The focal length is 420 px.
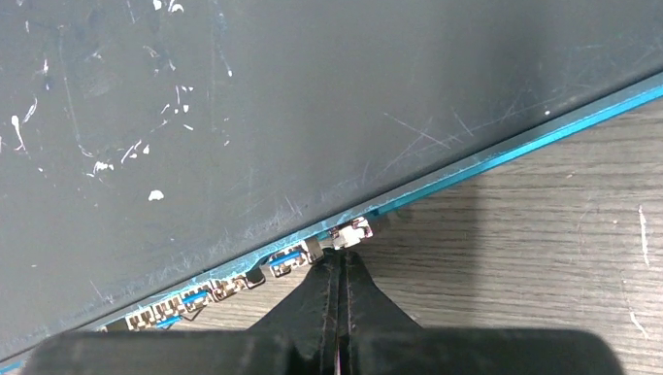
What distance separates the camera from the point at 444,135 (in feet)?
0.310

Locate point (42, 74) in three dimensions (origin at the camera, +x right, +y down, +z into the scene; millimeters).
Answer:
(-97, -38, 146)

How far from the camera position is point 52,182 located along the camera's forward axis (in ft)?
0.481

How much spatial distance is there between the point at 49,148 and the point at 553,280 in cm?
17.0

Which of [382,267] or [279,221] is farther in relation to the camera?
[382,267]

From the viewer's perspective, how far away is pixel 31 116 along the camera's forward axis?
0.488ft

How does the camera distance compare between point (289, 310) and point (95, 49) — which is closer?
point (289, 310)

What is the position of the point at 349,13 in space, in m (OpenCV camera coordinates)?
(0.005, -0.041, 0.102)

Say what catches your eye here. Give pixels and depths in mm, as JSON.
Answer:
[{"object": "switch", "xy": [353, 232], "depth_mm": 129}]

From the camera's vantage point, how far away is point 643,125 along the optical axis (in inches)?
4.45

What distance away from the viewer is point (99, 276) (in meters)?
0.140

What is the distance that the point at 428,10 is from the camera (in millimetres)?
95

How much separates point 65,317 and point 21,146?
0.204 feet

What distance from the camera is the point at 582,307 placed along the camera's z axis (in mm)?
121

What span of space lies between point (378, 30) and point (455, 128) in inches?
1.16

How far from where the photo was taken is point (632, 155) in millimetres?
114

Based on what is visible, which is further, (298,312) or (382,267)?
(382,267)

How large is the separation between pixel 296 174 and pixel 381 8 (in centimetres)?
4.5
